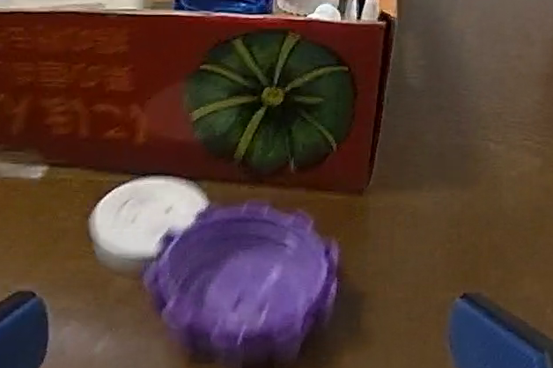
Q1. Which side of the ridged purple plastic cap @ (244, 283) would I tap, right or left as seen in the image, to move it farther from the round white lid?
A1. left

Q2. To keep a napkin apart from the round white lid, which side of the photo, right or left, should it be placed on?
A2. right

